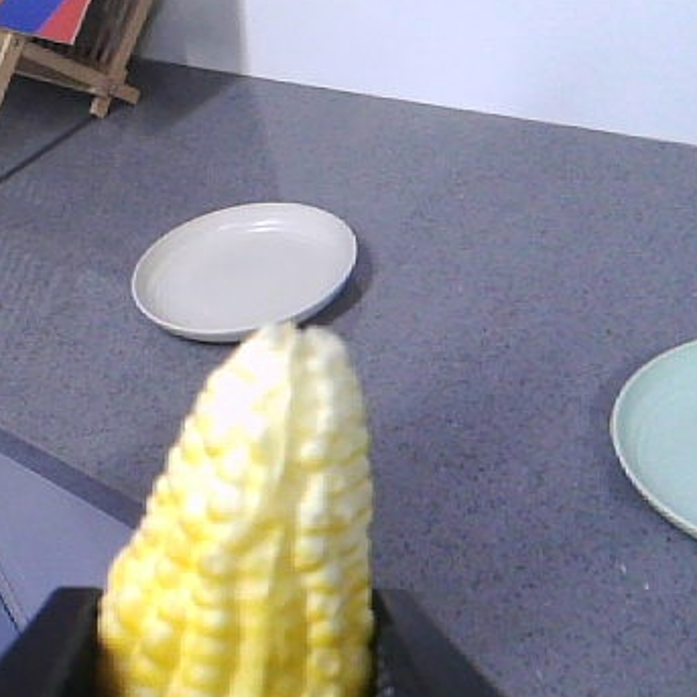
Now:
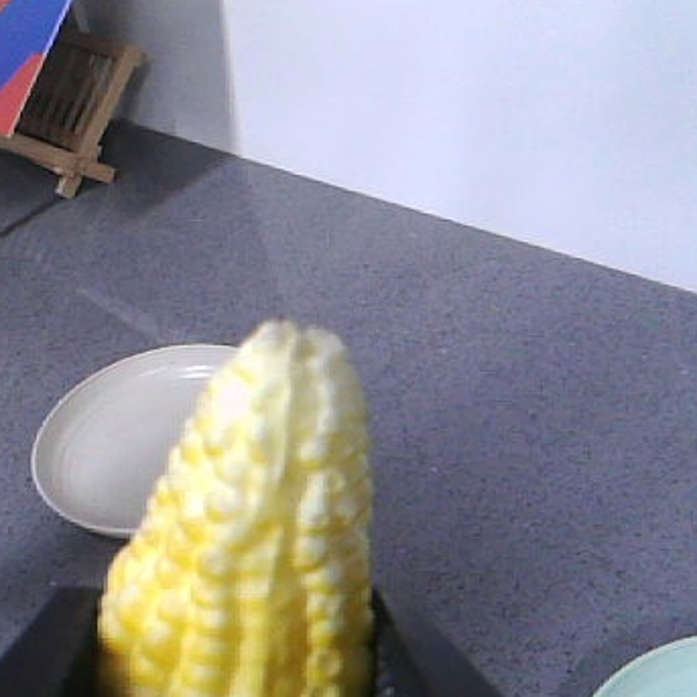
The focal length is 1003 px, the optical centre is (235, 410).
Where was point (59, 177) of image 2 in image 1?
[93, 98]
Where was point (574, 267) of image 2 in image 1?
[552, 130]
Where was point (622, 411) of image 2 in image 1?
[608, 217]
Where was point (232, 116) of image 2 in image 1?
[243, 39]
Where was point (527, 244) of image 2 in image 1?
[511, 118]
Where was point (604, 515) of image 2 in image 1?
[605, 282]
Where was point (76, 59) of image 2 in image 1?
out of view
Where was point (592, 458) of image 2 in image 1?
[590, 249]
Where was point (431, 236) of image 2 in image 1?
[431, 118]
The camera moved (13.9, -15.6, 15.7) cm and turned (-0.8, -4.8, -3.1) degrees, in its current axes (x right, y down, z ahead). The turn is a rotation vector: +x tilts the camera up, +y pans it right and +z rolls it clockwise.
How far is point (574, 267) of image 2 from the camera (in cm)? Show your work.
In image 1: (552, 130)
Lens distortion: small
Corrected for the turn = (552, 130) rotated by (0.8, 4.8, 3.1) degrees = (664, 126)
Parallax in y = 126 − 267 = -141 px
Pixels from centre = 126 − 410 = -284 px
Depth = (focal length × move down − pixels from centre × move ahead) ÷ parallax = (1003 × (-15.6) − (-284) × 15.7) ÷ (-141) = (-15646.8 − (-4458.8)) ÷ (-141) = -11188 ÷ (-141) = 79.3 cm
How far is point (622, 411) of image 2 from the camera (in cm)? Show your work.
In image 1: (608, 217)
Lens distortion: small
Corrected for the turn = (608, 217) rotated by (0.8, 4.8, 3.1) degrees = (719, 219)
Parallax in y = 219 − 411 = -192 px
Pixels from centre = 219 − 410 = -191 px
Depth = (focal length × move down − pixels from centre × move ahead) ÷ parallax = (1003 × (-15.6) − (-191) × 15.7) ÷ (-192) = (-15646.8 − (-2998.7)) ÷ (-192) = -12648.1 ÷ (-192) = 65.9 cm
